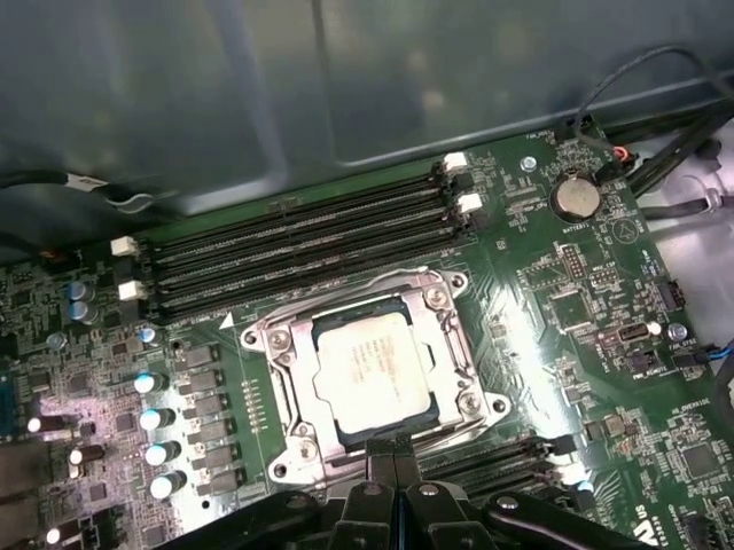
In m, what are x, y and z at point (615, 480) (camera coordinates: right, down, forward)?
(0.103, 0.083, 0.185)

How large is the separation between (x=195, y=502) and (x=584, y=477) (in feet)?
0.497

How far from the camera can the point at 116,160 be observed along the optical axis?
16.5 centimetres

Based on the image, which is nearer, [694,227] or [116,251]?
[116,251]

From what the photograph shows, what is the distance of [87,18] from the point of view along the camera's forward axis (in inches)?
4.32

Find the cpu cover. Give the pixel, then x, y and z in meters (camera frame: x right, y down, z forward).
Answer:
(281, 344), at (-0.035, 0.027, 0.191)

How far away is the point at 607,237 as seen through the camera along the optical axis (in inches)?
8.31

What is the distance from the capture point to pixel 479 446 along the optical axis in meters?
0.187

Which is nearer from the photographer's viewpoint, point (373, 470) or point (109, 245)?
point (373, 470)

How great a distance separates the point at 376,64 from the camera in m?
0.151

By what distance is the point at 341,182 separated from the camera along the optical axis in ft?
0.705

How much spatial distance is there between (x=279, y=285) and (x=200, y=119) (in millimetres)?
76

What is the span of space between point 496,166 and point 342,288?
0.095m

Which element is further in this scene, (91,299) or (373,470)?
(91,299)

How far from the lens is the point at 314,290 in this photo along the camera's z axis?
202 millimetres

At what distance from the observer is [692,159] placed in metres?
0.241

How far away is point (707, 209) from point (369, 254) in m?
0.176

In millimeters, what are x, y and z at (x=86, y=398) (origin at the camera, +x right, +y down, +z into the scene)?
(-117, 50, 190)
